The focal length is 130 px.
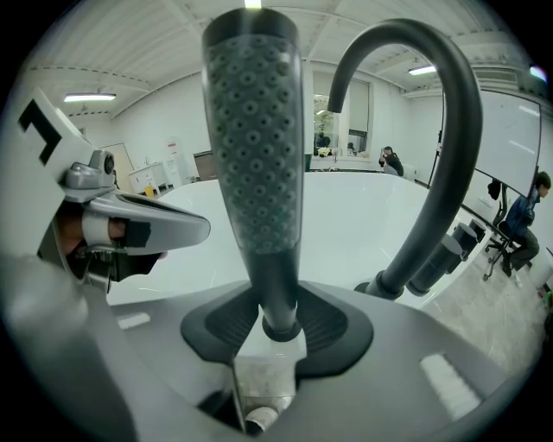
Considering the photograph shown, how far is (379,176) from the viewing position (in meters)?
0.71

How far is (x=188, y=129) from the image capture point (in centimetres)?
230.3

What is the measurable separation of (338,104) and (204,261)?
836 millimetres

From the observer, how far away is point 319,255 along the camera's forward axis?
2.569 feet

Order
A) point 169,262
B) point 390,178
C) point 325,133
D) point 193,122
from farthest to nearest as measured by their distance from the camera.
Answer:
point 325,133
point 193,122
point 390,178
point 169,262

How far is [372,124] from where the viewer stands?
2.41 metres

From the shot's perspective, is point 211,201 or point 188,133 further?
point 188,133

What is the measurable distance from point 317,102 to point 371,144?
1691 mm

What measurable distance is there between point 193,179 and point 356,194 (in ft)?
10.82

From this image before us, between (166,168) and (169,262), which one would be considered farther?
(166,168)

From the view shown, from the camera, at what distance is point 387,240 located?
0.68m

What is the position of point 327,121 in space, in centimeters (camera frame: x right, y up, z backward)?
(118.7, 235.1, -263.1)

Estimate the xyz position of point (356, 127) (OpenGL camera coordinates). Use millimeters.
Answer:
(1950, 2291, -2612)

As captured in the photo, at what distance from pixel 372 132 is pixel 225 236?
392.0 centimetres

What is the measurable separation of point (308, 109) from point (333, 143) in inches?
42.32

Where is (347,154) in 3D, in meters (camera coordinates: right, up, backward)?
(1.763, 1.645, -2.926)

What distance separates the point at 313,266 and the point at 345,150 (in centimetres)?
321.4

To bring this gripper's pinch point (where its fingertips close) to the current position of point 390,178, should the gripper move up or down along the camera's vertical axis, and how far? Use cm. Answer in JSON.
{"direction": "up", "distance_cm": 32.4}

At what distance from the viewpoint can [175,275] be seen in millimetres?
572

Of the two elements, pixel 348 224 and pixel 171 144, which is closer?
pixel 348 224

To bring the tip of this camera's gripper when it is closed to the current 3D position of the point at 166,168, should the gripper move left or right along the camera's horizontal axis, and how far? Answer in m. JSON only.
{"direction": "left", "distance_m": 2.802}

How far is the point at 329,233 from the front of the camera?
799 mm

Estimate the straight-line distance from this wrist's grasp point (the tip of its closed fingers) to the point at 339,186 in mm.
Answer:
749

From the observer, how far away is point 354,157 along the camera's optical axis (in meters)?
2.85

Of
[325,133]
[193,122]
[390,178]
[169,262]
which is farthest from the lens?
[325,133]

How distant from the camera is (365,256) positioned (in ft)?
2.33

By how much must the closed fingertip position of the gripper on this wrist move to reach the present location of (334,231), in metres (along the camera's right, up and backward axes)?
(0.365, -0.034, -0.689)
